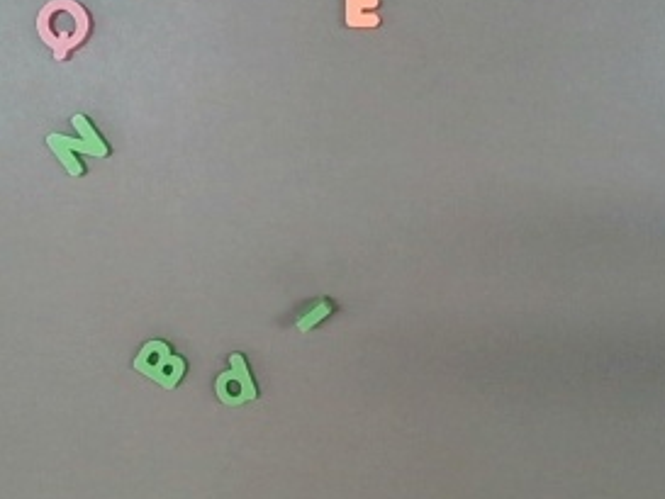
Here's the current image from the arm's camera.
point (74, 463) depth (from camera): 0.628 m
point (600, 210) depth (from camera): 0.610 m
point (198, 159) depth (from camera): 0.601 m
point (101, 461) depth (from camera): 0.628 m
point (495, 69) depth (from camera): 0.596 m
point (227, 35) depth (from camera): 0.590 m
